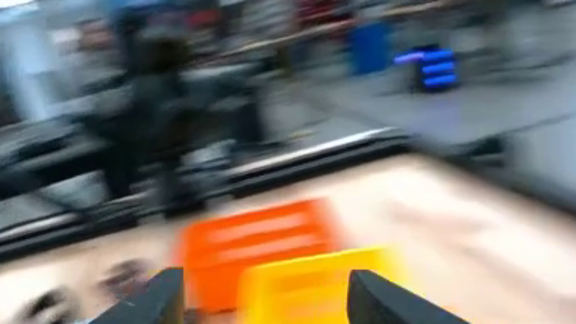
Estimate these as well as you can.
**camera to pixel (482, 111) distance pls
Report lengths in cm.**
361.8 cm

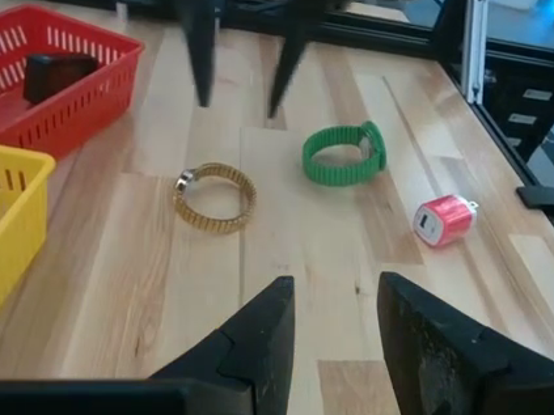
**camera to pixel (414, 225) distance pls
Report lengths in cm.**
32.3 cm

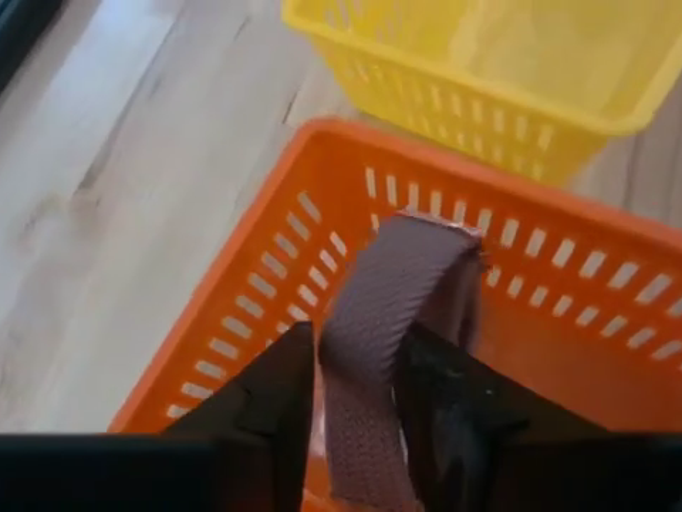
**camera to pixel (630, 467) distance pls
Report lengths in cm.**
3.8 cm

